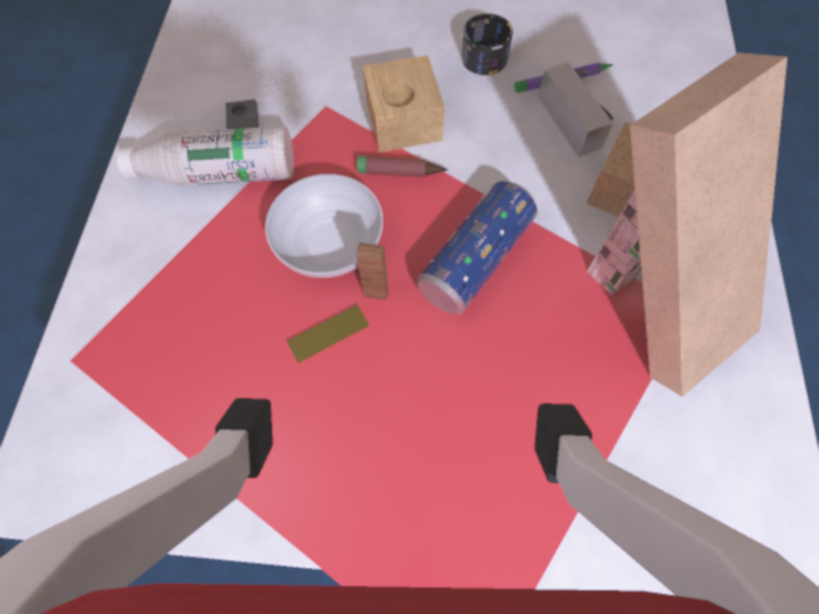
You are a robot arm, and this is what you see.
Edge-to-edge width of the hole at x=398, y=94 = 3.4 centimeters
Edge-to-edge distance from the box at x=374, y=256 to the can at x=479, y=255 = 2.8 centimeters
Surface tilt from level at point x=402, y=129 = 90 degrees
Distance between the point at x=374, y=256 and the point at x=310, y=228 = 13.3 centimeters
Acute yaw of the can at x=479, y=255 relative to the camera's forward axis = 38 degrees
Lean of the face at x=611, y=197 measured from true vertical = 0 degrees
